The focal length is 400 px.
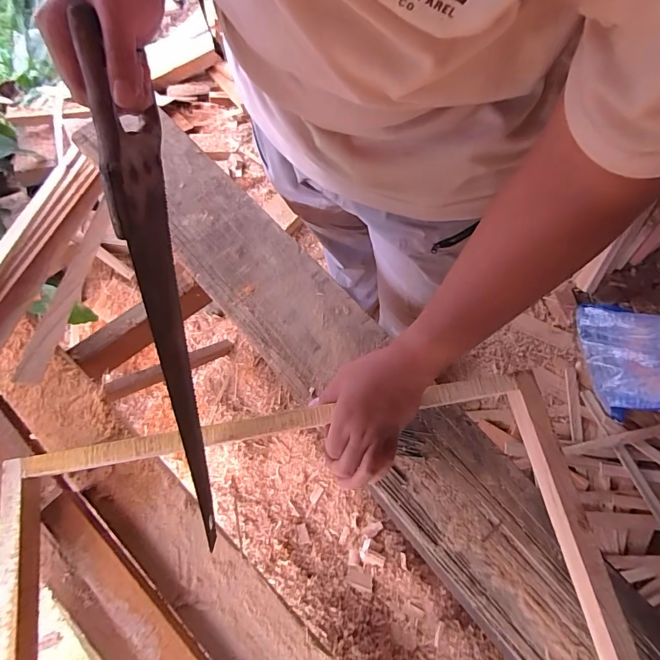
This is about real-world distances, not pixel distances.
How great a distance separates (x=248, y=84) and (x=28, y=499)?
21.79 inches

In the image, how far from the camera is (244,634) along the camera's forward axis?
45.7 cm

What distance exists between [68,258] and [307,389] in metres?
0.52

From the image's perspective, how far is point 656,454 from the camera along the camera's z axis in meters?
1.06

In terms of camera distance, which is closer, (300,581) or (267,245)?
(267,245)

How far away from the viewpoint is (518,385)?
484mm

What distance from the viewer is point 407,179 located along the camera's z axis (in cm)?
45.5

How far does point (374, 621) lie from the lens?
774 mm

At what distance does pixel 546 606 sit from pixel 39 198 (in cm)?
109.4

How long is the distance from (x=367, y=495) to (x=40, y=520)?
648 millimetres

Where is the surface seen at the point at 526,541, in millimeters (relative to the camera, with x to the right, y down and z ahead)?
(235, 253, 479)

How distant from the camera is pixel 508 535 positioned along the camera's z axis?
0.48 metres

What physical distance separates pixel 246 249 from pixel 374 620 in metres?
0.74

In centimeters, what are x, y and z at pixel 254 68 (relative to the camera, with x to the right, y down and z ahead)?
(-7.0, -24.2, 37.1)

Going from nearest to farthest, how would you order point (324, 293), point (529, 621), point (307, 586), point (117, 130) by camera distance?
point (117, 130) < point (529, 621) < point (324, 293) < point (307, 586)

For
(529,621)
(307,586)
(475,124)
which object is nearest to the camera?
(475,124)

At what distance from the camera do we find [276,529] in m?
0.89

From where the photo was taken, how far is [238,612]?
46.6cm

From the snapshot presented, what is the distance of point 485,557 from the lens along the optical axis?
0.47 metres

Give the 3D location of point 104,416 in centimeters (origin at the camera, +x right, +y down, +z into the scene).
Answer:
(-30.9, 11.9, 54.9)

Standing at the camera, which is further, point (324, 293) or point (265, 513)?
point (265, 513)

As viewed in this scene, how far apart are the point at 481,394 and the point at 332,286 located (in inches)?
10.12

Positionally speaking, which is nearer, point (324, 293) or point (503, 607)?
point (503, 607)
